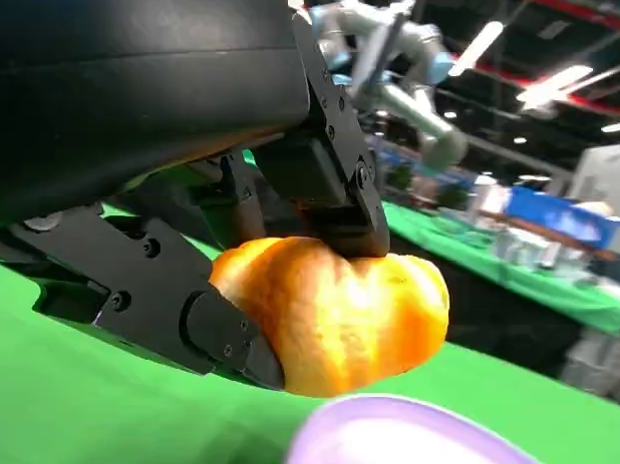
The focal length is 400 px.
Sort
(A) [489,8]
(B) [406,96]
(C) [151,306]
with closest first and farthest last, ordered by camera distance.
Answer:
(C) [151,306] < (B) [406,96] < (A) [489,8]

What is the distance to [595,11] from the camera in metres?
3.448

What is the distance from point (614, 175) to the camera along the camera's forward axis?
1.228 meters

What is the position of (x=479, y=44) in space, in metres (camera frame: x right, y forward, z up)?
(2.126, 4.880, 2.372)

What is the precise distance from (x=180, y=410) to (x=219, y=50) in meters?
0.210

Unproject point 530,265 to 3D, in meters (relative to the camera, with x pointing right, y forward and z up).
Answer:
(0.480, 0.847, -0.073)

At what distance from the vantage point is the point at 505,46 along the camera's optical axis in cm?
485.1

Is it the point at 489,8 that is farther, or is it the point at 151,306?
the point at 489,8

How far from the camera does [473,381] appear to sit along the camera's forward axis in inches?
15.51

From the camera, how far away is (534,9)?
410.2 centimetres

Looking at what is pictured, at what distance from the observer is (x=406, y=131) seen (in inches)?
203.52

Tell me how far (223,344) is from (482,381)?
381mm

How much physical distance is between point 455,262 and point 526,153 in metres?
5.470

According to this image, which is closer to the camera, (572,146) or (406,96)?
(406,96)

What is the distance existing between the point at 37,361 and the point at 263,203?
2.110 ft

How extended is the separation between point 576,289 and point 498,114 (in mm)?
5371

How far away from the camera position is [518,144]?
5.432m

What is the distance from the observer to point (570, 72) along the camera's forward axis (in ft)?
15.160

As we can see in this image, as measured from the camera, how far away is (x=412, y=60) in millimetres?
1586

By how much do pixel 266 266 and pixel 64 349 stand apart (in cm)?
17.9

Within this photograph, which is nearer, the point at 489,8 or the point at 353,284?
the point at 353,284

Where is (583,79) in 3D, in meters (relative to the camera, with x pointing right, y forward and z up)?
(3.333, 4.692, 1.869)

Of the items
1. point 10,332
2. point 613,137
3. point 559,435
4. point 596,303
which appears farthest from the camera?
point 613,137
